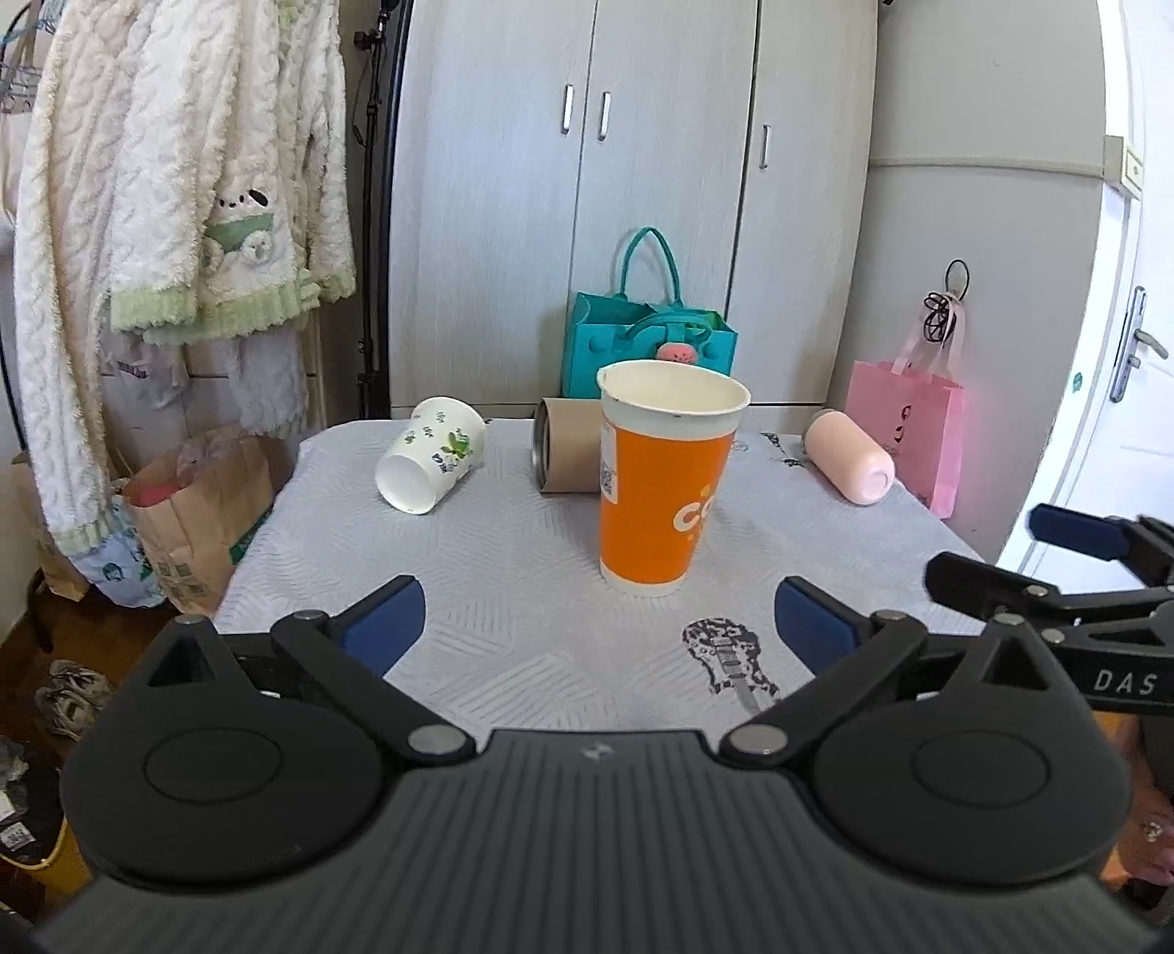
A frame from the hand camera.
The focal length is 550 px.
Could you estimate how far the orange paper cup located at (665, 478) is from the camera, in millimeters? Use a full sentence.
The orange paper cup located at (665, 478) is at a depth of 294 mm.
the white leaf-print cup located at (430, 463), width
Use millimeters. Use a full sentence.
To grasp the white leaf-print cup located at (430, 463), the gripper must open about 57 mm.
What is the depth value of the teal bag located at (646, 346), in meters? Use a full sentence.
From where the picture was taken, the teal bag located at (646, 346) is about 0.900 m away.
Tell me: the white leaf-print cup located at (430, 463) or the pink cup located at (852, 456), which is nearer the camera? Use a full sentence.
Between the white leaf-print cup located at (430, 463) and the pink cup located at (852, 456), the one closer to the camera is the white leaf-print cup.
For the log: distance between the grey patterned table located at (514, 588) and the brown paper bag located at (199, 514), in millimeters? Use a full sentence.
The grey patterned table located at (514, 588) and the brown paper bag located at (199, 514) are 800 mm apart.
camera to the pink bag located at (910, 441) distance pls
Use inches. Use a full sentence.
The pink bag located at (910, 441) appears at a camera distance of 36.8 in.
